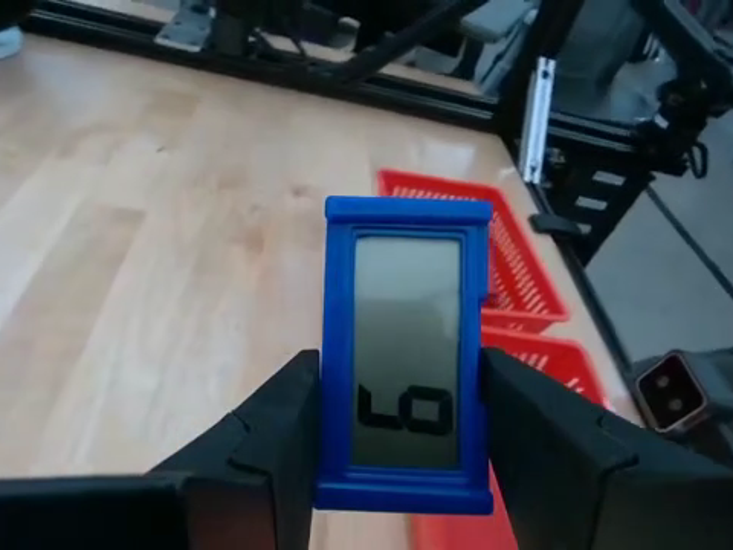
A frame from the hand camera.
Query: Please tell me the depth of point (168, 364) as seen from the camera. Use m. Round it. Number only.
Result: 0.29
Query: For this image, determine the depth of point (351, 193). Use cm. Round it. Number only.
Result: 47
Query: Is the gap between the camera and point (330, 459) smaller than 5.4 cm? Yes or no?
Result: no
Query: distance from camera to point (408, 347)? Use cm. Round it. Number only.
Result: 10
